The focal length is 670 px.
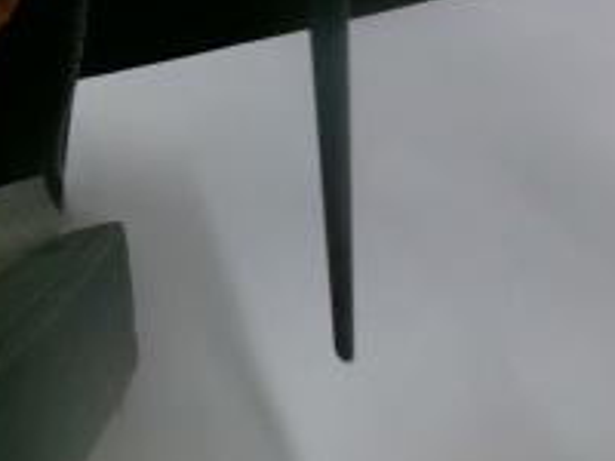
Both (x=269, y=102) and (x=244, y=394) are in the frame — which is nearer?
(x=244, y=394)

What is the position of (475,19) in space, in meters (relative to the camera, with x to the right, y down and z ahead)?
(0.129, -0.162, 0.498)

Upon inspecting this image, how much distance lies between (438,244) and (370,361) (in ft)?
0.24

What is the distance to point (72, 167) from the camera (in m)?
0.43

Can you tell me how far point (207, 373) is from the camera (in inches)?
10.81

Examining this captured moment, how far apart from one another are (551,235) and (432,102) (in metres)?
0.14

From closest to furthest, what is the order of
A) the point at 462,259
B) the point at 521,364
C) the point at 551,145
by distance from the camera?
the point at 521,364, the point at 462,259, the point at 551,145

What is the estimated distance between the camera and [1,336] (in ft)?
0.21

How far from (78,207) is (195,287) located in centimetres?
11.2

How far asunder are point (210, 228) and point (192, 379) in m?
0.10

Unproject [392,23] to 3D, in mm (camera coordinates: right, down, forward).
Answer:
(67, -164, 517)

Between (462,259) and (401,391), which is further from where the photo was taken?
(462,259)

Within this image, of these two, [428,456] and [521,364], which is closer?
[428,456]

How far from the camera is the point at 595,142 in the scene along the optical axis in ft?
1.14

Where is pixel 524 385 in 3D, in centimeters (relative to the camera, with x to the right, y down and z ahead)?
(8.0, 5.7, 24.1)

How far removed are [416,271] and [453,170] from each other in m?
0.08

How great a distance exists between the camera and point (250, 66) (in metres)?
0.50

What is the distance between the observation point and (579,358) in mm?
245

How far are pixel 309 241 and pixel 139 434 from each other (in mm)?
118

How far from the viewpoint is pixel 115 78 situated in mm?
523

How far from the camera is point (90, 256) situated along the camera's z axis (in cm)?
8.2

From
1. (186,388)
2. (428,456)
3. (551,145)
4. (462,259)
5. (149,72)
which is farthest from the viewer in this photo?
(149,72)

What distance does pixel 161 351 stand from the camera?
288 mm
